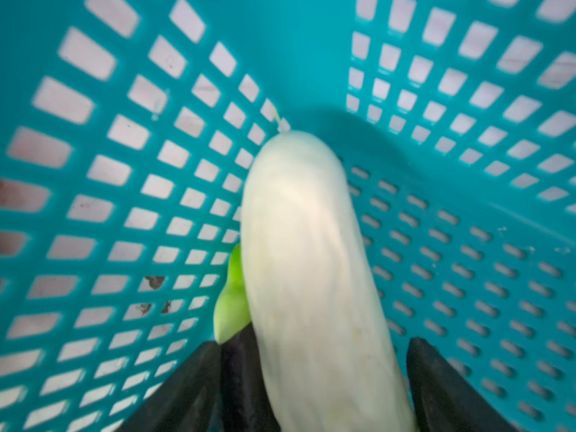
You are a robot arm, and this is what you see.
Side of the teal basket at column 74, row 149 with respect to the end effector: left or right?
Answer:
Left.
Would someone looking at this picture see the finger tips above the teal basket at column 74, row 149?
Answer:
No.
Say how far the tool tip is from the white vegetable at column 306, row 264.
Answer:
3.8 centimetres.
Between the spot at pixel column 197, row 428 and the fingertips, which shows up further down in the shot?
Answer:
The spot at pixel column 197, row 428.
